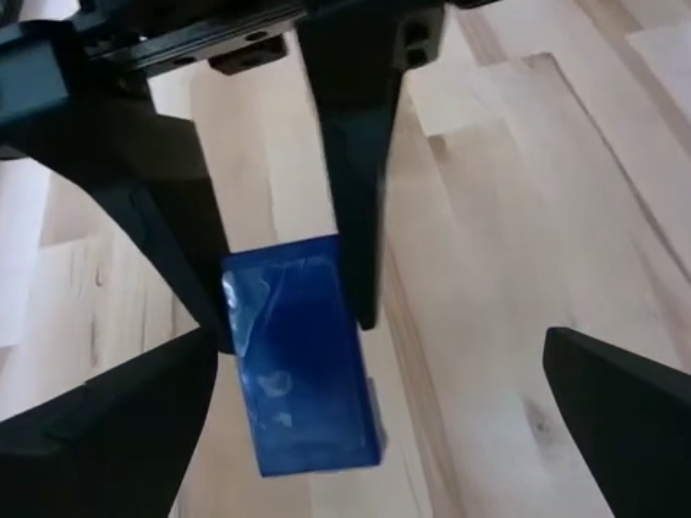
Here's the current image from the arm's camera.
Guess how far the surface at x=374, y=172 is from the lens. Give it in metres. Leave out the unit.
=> 0.107
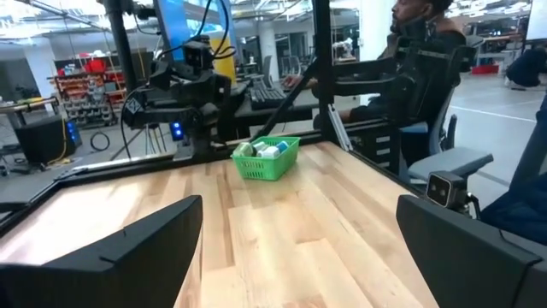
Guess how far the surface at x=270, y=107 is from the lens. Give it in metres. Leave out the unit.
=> 1.052
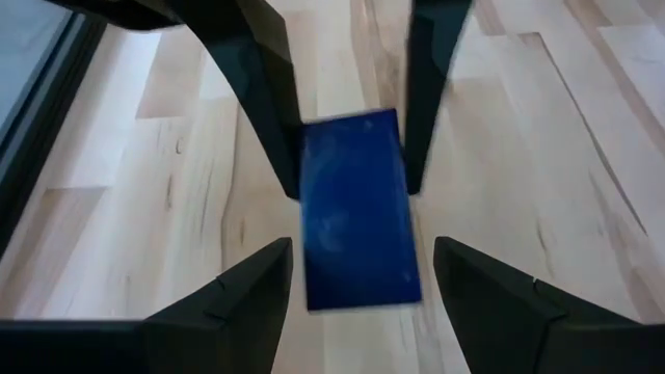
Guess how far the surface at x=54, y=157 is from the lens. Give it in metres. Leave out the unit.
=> 0.225
